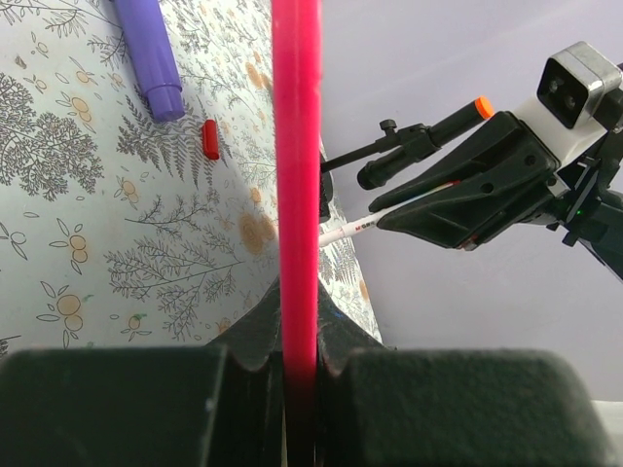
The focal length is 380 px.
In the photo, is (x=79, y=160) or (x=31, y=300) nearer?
(x=31, y=300)

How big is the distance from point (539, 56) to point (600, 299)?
0.427m

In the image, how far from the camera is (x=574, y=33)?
63.9 cm

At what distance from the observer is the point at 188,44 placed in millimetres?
396

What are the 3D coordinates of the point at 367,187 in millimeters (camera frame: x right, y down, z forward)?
(113, -88, 678)

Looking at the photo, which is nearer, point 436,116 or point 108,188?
point 108,188

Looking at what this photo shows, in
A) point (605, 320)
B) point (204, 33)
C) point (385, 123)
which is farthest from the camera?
point (605, 320)

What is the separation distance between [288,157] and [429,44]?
798 mm

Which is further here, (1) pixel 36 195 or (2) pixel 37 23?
(2) pixel 37 23

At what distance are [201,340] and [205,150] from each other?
17.7 cm

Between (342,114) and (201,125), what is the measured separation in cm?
48.4

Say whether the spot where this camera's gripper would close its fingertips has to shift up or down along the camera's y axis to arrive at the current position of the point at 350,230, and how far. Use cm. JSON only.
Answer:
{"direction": "up", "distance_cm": 2.3}

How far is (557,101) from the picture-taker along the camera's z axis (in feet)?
0.859

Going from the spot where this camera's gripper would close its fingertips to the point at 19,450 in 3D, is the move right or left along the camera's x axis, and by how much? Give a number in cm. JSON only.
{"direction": "left", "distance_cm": 2.1}

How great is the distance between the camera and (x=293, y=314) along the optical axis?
0.228 ft

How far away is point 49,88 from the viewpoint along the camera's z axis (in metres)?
0.229

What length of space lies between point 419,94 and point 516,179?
20.95 inches

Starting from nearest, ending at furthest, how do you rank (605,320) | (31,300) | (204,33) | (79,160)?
(31,300)
(79,160)
(204,33)
(605,320)

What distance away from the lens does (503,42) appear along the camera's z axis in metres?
0.679

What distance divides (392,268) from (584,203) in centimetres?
44.1

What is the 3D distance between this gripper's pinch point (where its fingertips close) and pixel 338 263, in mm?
479

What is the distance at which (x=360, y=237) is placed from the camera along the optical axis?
0.781m

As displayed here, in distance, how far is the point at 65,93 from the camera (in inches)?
9.37

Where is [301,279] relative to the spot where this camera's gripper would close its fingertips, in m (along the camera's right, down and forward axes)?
(0.001, -0.011, -0.083)

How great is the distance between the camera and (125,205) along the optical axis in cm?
25.6

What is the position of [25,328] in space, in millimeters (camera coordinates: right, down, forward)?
(-131, 43, 178)

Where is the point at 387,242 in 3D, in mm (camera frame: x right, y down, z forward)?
(167, 11, 761)
